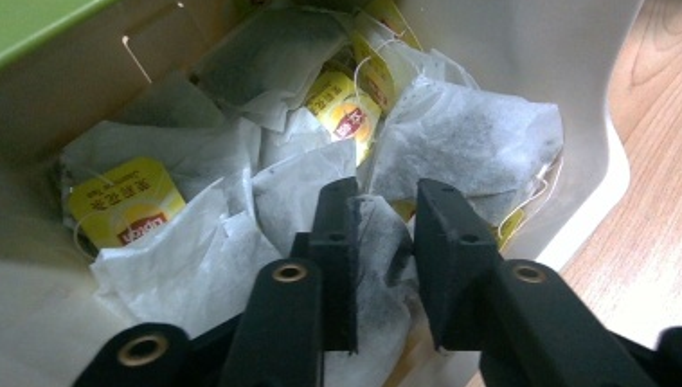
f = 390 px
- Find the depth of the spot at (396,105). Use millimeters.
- I'd say 116 millimeters.
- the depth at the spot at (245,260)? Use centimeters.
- It's 10.9 centimeters away.
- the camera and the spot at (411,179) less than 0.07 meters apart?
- no
